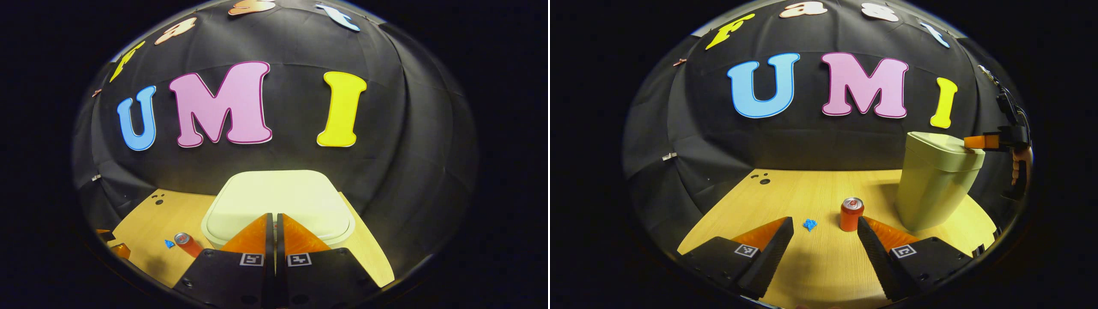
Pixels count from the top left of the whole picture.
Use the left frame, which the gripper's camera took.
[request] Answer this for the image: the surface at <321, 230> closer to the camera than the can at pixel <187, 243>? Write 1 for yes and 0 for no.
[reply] 1
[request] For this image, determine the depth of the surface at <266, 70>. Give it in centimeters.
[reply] 34.0 centimeters
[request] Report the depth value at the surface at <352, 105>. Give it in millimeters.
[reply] 387 millimeters
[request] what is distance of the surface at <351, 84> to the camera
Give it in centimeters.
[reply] 35.0 centimeters
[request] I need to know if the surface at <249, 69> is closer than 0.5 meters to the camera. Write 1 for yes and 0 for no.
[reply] 1
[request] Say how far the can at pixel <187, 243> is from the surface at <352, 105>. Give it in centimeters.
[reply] 62.7 centimeters
